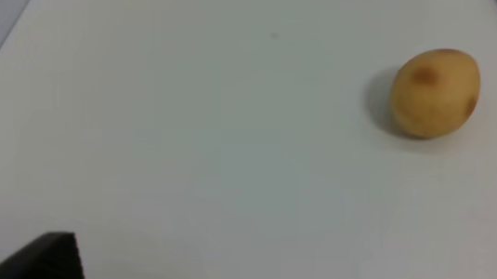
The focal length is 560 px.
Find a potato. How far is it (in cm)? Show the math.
Location: (434, 95)
Endpoints: (390, 93), (478, 93)
Apparent size = 478 - 390 = 88 px
Physical size ≈ 5.8 cm
Depth = focal length · physical size / apparent size = 560 · 5.8 / 88 = 36.9 cm
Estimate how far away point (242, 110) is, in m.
0.432
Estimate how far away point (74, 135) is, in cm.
41.2
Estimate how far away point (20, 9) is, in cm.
49.8
